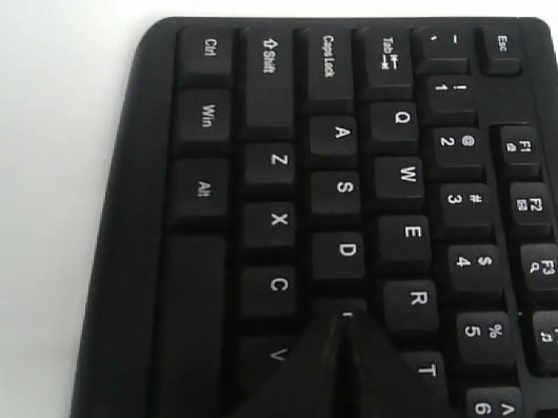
* **the key at [267, 97] left/right of gripper:** left
* **TCP line-up move for the keyboard at [310, 167]:** left by 1 cm / up by 4 cm
* **forward distance from the fingertips along the tool axis to the keyboard at [310, 167]:** 5 cm
* **Image-frame vertical shift to point the fingers at the key at [267, 97]:** up
* **the key at [267, 97] forward distance from tips along the tool axis:** 6 cm
